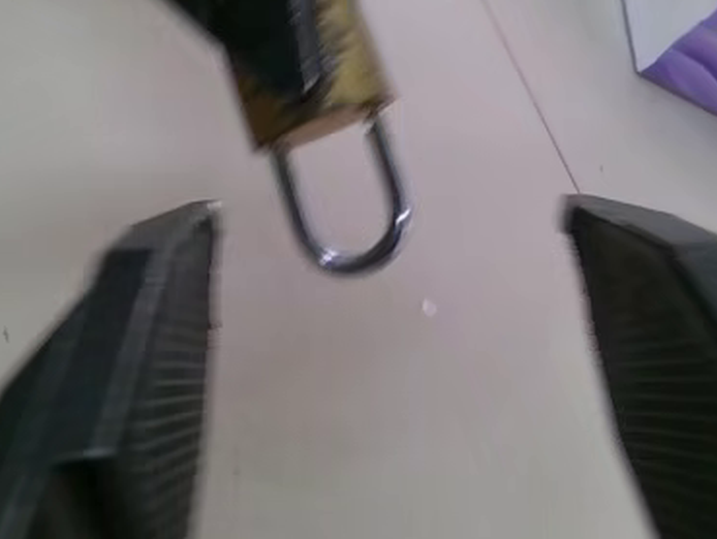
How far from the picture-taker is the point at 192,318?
8.7 cm

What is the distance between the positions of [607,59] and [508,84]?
0.250 feet

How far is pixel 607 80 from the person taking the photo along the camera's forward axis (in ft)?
1.139

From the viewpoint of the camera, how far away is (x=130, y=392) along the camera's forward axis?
64mm

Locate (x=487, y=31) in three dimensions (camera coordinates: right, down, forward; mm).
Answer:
(54, -101, 319)

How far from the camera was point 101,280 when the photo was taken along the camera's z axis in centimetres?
7.6

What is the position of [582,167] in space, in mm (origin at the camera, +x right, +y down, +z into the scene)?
(89, -41, 307)

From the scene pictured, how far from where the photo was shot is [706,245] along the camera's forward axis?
0.252 feet

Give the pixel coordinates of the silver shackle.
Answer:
(342,212)

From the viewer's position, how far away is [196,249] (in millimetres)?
100

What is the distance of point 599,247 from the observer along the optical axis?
0.090 meters

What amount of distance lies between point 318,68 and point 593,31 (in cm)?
29.1

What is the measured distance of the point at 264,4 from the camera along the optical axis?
4.06 inches

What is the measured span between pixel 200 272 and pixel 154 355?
0.033 meters
